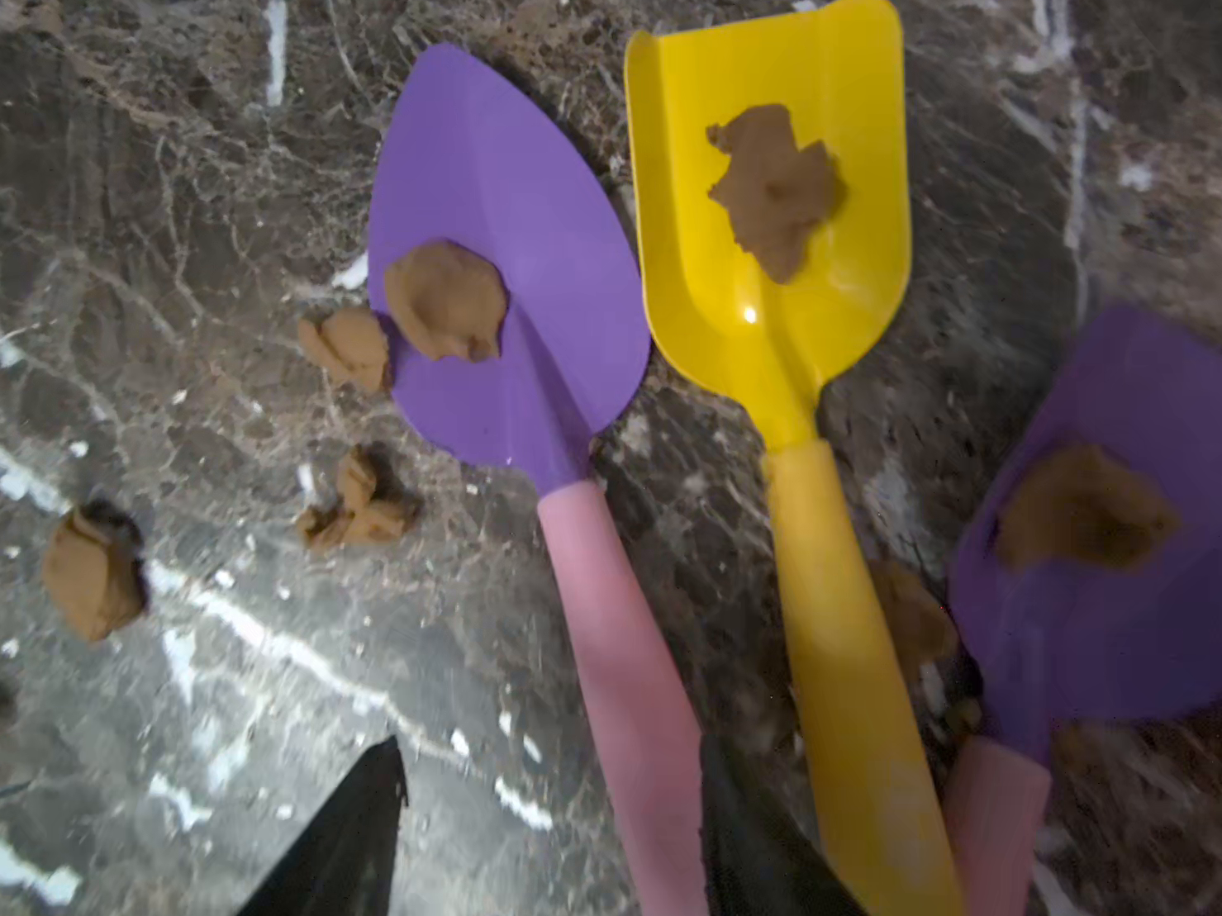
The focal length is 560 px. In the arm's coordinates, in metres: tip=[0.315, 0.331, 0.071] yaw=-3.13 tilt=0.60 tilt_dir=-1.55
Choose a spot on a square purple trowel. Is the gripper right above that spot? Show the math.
Square purple trowel: pixel (1172, 524)
Where the gripper would land: (545, 685)
Offset right in the picture ≈ 0.145 m
Offset up in the picture ≈ 0.040 m
Picture right, in the arm's axes = (cos(yaw), sin(yaw)) = (cos(-3.13), sin(-3.13)) = (-1.000, -0.012)
Picture up, in the arm's axes = (-sin(yaw), cos(yaw)) = (0.012, -1.000)
Move = offset right * picture right + offset up * picture up = 0.145 * (-1.000, -0.012) + 0.040 * (0.012, -1.000) = (-0.145, -0.042) m
Target = tip + move = (0.315, 0.331) + (-0.145, -0.042) = (0.170, 0.289) m
Distance to move = sqrt((-0.145)^2 + (-0.042)^2) = 0.151 m
Lined up (within 0.02 m)? 0.151 >= 0.02, so no
